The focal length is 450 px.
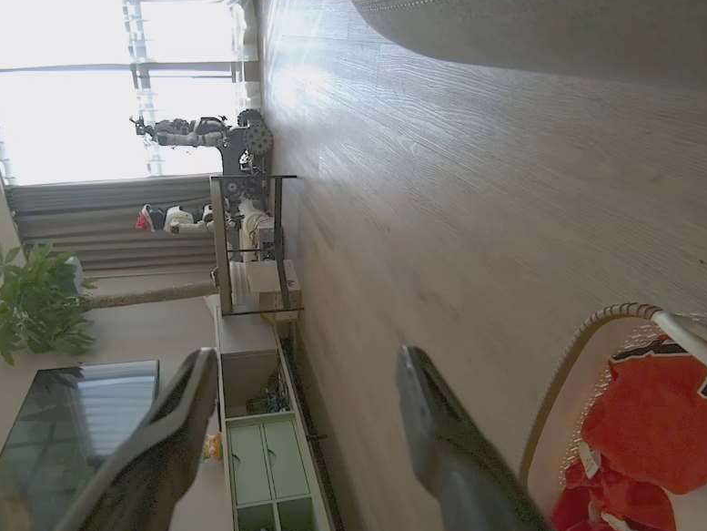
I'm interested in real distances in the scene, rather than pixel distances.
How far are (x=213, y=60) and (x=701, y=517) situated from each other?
3.861 metres

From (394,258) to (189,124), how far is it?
257.1cm

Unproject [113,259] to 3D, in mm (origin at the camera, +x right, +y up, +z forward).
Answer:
(-2066, 54, 3699)

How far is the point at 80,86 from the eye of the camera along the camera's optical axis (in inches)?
131.89

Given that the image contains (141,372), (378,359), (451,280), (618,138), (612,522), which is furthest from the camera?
(141,372)

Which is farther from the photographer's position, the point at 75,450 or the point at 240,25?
the point at 240,25

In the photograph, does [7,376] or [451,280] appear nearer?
[451,280]

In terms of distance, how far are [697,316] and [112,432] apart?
2.528 m

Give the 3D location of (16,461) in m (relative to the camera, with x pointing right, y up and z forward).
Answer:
(-1.678, -0.979, 2.026)

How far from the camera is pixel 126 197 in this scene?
3595 millimetres

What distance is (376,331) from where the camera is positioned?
1404mm

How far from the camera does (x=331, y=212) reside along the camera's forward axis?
5.859 feet

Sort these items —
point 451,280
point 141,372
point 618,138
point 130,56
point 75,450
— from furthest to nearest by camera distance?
point 130,56
point 141,372
point 75,450
point 451,280
point 618,138

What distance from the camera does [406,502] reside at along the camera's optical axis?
1.279 m

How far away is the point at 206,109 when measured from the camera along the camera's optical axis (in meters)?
3.640

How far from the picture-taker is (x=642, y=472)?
15.88 inches

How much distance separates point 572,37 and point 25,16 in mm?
4129

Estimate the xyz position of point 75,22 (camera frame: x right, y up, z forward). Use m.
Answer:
(-2.040, 1.791, 3.170)

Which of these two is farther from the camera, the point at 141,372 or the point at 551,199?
the point at 141,372

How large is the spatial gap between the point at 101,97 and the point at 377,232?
125.19 inches

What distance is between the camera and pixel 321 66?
1723 millimetres

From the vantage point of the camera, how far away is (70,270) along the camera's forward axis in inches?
121.74

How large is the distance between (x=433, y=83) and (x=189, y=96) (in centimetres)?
319.5
